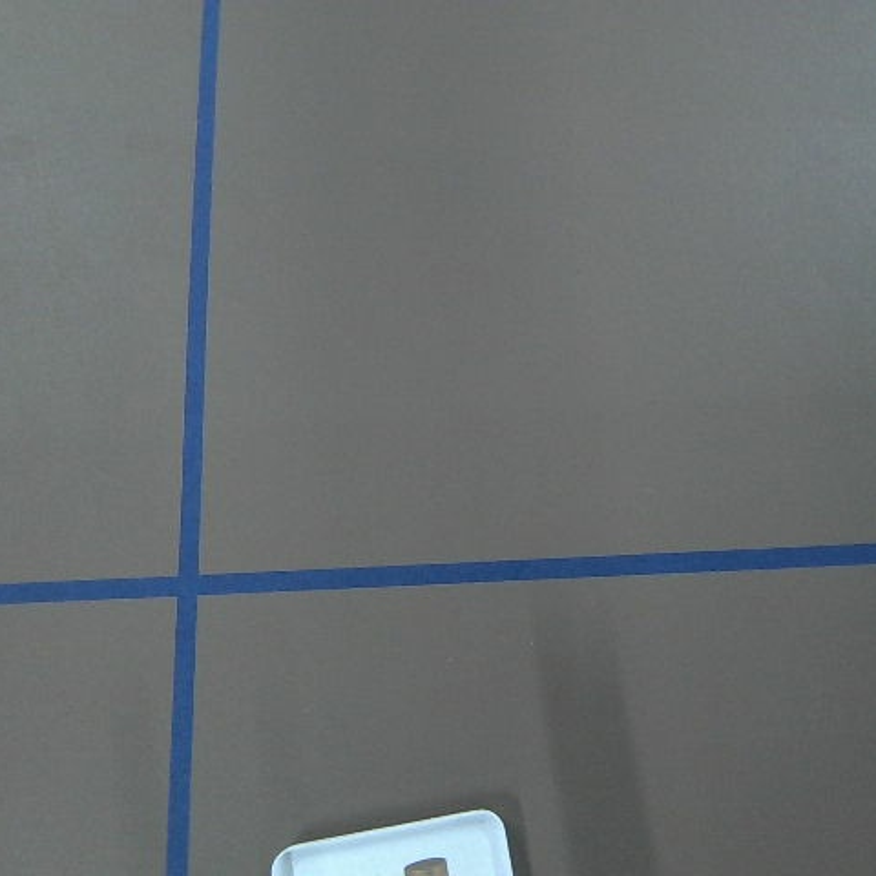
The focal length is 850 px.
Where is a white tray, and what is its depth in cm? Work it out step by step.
Position in the image: (469, 840)
Opposite edges: (300, 843), (506, 843)
Size in pixels = 506 - 300 = 206 px
Actual size ≈ 9.3 cm
Distance from the camera = focal length × actual size / size in pixels = 850 × 9.3 / 206 = 38.4 cm
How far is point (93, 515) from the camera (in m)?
0.428
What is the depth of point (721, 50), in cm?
48.3
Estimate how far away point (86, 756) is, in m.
0.399
